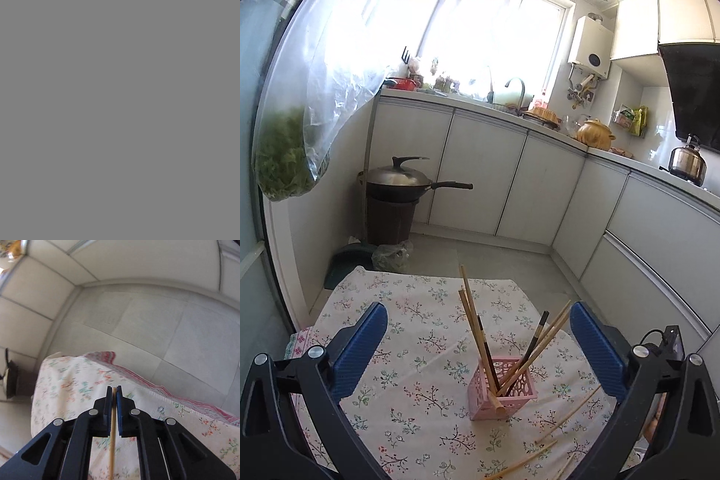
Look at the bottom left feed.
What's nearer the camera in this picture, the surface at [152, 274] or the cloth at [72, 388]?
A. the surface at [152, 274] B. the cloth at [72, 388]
B
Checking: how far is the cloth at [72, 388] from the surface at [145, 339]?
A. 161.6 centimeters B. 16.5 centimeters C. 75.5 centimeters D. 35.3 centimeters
D
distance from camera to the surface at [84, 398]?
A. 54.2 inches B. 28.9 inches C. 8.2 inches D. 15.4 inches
C
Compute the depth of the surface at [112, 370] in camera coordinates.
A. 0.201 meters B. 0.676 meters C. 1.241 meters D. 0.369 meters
A
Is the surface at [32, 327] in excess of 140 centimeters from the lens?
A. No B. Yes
A
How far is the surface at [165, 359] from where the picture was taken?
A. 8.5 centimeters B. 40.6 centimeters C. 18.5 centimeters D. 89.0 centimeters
B
